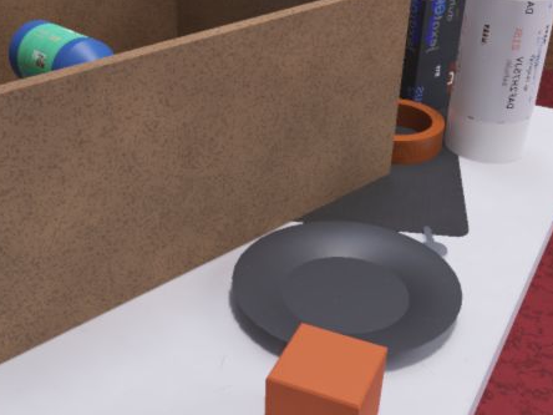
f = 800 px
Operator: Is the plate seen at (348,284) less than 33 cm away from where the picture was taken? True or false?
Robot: False
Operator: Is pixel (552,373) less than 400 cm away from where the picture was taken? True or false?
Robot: True
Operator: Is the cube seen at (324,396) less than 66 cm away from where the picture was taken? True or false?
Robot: True
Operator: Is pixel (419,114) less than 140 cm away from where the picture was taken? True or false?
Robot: True
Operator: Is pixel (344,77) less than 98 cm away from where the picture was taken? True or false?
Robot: True
